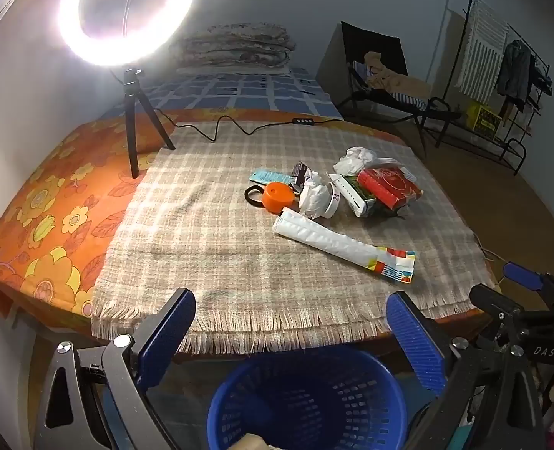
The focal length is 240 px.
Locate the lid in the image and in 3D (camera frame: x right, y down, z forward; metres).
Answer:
(277, 197), at (0.000, -0.038, 0.335)

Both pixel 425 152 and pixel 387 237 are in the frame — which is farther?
pixel 425 152

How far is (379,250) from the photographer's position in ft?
0.953

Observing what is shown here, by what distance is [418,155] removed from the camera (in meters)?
1.326

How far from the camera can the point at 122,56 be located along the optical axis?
10.04 inches

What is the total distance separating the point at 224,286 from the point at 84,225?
0.277m

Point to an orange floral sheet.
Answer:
(45, 220)

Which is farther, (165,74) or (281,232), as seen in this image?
(165,74)

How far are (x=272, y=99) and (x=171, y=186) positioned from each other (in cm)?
63.7

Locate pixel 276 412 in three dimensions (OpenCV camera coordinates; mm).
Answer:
(-8, 390, 380)

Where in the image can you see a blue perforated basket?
(307,412)

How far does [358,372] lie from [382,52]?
75.56 inches

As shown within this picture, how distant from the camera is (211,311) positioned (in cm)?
24.1

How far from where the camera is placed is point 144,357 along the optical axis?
0.205 ft

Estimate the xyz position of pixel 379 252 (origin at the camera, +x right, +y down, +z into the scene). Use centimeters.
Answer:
(13.4, 3.6, 28.9)

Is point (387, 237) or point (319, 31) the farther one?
point (319, 31)

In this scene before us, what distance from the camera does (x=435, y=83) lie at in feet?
5.078

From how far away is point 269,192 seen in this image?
1.110 feet

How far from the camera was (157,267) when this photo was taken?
26.8 cm

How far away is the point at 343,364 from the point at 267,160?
38.3cm
